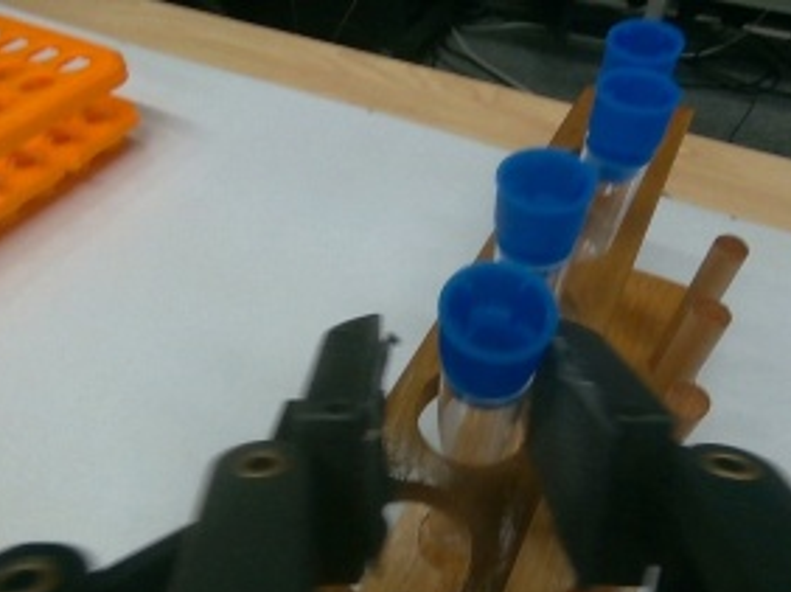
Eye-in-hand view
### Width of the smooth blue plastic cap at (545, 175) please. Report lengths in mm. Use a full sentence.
The real width of the smooth blue plastic cap at (545, 175) is roughly 13 mm.

